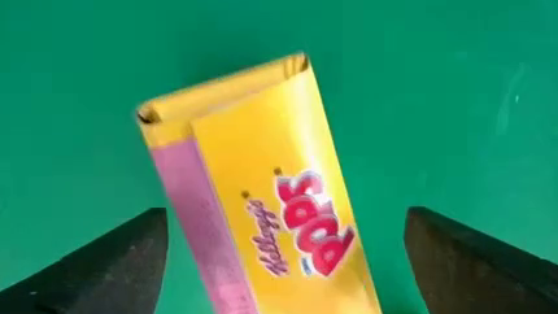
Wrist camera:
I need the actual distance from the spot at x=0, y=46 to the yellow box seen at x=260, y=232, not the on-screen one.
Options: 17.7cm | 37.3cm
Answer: 17.7cm
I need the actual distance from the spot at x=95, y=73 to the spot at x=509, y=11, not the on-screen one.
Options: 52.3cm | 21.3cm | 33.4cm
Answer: 21.3cm
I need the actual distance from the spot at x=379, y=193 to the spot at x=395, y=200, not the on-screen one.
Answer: 1.0cm
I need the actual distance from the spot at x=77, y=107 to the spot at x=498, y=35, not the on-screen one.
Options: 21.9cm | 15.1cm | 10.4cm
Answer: 21.9cm
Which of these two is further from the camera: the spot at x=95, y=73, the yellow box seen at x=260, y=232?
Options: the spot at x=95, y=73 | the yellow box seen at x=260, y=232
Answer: the spot at x=95, y=73
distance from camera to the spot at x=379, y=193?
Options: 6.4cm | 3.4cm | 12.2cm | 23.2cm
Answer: 23.2cm
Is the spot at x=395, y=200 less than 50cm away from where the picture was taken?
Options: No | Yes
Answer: Yes
